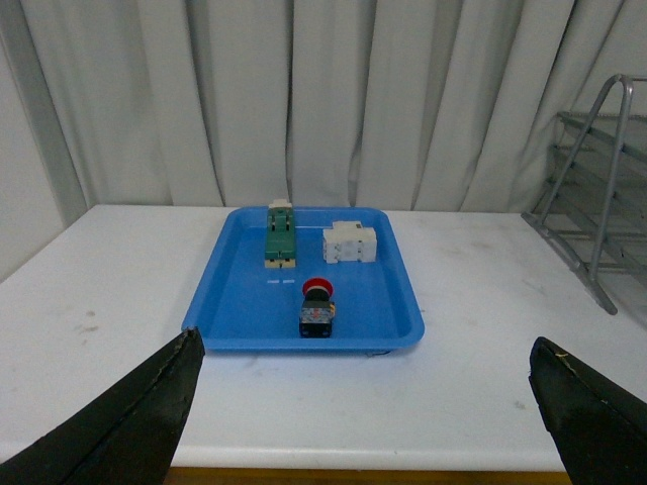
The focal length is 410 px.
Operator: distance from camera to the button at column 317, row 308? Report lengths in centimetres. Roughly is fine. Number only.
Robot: 45
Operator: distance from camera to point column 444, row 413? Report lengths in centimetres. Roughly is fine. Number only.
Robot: 38
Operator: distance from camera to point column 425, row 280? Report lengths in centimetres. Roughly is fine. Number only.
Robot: 57
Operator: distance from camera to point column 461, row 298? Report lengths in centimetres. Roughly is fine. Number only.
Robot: 53
